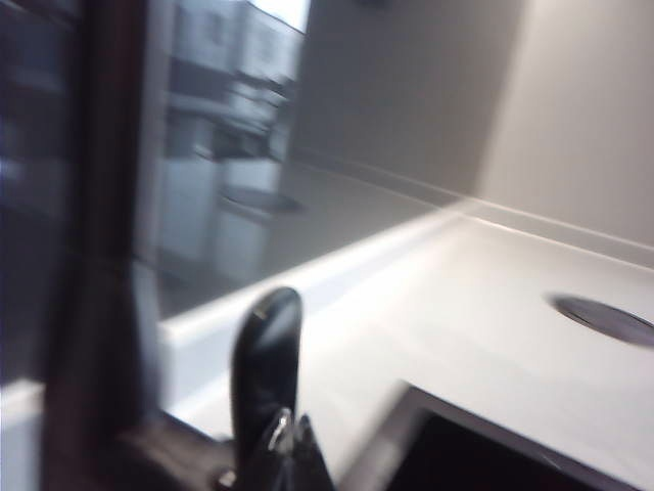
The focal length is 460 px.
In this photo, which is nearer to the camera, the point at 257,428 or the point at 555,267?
the point at 257,428

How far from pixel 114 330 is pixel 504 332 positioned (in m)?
0.504

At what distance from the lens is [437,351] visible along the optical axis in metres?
0.467

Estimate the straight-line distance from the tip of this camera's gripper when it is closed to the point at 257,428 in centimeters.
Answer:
0.9

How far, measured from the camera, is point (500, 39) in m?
1.005

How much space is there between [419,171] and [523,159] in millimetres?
302

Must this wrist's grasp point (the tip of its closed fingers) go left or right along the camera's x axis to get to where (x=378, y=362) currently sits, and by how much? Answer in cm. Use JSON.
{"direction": "right", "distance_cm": 4.8}

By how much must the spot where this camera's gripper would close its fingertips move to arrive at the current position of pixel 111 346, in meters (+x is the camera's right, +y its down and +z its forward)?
(-0.057, -0.008, 0.043)

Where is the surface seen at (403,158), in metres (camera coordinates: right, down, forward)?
(0.159, -0.210, 1.099)

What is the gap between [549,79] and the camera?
3.718 feet

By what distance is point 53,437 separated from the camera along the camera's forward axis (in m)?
0.149

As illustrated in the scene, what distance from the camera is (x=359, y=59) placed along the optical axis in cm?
108.2

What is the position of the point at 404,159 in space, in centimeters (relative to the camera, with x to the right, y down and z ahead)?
(16.2, -20.8, 109.8)

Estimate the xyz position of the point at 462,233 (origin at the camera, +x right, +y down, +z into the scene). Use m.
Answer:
(0.296, -0.031, 1.085)

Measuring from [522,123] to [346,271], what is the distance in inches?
34.94

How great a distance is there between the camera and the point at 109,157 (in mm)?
130

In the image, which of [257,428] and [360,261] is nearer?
[257,428]

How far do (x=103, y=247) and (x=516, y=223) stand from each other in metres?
1.213

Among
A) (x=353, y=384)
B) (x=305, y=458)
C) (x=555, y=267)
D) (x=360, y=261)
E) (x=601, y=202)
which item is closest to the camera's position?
(x=305, y=458)

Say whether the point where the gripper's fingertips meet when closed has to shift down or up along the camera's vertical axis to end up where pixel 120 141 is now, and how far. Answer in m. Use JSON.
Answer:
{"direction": "up", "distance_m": 0.067}

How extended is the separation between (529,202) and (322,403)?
1.029 m

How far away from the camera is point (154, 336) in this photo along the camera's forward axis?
0.144 meters

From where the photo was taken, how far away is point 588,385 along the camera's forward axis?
47.1cm

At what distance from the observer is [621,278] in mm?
992

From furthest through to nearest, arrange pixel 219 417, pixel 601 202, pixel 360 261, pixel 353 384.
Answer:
pixel 601 202, pixel 360 261, pixel 353 384, pixel 219 417

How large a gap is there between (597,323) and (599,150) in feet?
2.024
